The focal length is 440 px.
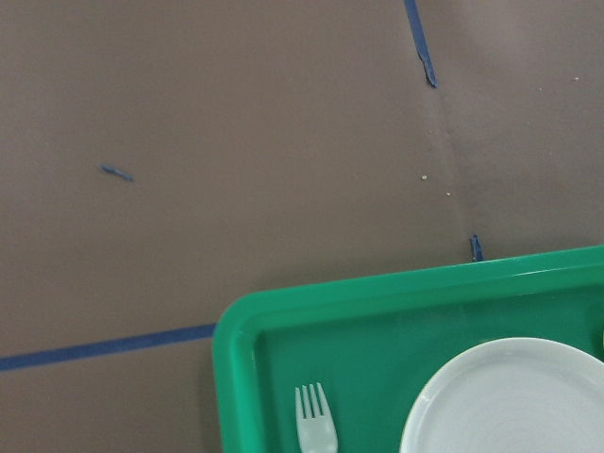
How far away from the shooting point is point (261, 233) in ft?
1.202

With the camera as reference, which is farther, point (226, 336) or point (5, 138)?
point (5, 138)

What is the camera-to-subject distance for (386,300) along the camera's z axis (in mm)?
314

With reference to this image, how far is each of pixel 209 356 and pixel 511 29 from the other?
0.393 meters

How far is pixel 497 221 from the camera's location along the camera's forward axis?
1.183ft

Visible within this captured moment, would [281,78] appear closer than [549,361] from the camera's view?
No

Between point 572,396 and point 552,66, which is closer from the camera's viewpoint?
point 572,396

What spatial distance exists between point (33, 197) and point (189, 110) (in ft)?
0.487

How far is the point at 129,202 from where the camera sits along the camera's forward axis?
0.363 metres

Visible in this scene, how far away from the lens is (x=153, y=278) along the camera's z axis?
1.148ft

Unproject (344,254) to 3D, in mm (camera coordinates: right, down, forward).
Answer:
(35, 21, 361)

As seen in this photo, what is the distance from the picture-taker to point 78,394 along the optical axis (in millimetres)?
331

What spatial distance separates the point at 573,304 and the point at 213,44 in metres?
0.369

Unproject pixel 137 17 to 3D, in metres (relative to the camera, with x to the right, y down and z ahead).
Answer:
(-0.152, -0.195, 0.403)

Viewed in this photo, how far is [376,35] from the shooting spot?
400 millimetres

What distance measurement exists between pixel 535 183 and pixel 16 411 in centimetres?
45.0

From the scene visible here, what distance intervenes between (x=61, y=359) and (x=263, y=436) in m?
0.166

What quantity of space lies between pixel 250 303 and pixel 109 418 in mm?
141

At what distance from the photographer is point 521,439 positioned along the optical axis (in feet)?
1.001

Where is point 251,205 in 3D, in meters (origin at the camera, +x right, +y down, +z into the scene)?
(-0.043, -0.020, 0.370)

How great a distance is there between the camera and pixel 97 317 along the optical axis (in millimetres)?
342
